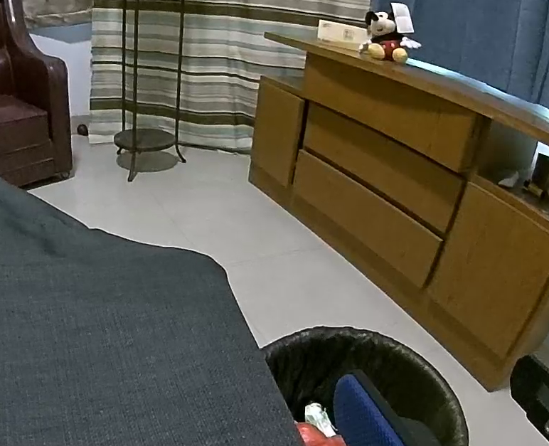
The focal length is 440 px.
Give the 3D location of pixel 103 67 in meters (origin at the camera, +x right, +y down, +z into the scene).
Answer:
(-0.839, -0.824, 2.046)

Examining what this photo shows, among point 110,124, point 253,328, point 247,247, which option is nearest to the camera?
point 253,328

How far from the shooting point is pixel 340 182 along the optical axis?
1487mm

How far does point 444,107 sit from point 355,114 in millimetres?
341

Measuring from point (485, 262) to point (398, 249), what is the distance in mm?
316

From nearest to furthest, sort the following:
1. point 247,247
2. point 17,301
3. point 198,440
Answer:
point 198,440 → point 17,301 → point 247,247

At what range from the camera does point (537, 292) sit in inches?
36.74

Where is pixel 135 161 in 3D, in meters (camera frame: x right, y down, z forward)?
(-0.645, -0.299, 1.987)

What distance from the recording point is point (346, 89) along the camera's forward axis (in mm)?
1337

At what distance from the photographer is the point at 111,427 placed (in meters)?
0.213

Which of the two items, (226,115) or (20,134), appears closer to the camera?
(20,134)

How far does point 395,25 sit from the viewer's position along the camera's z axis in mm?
1371

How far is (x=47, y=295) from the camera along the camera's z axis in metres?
0.294

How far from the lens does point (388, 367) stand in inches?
17.95

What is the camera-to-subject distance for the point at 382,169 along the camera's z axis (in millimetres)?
1321

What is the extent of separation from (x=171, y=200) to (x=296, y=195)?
497mm

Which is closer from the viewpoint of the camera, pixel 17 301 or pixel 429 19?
pixel 17 301

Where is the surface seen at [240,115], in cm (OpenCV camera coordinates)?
(-15.6, -54.2, 218.1)

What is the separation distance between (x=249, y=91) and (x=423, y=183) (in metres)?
1.185

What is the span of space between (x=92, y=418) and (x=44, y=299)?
117mm

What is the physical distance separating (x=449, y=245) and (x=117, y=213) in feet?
3.832

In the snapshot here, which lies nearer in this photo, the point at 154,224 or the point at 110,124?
the point at 154,224

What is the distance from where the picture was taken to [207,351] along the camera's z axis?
280mm
